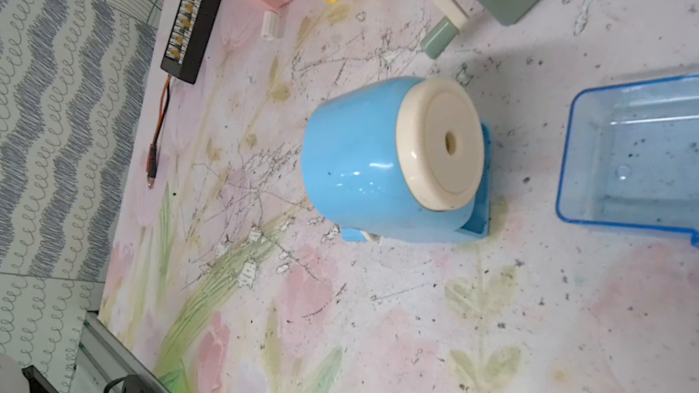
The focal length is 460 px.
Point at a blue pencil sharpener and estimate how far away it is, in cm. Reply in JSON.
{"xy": [381, 159], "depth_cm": 17.3}
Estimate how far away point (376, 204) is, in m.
0.185
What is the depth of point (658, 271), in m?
0.176
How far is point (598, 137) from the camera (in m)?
0.199
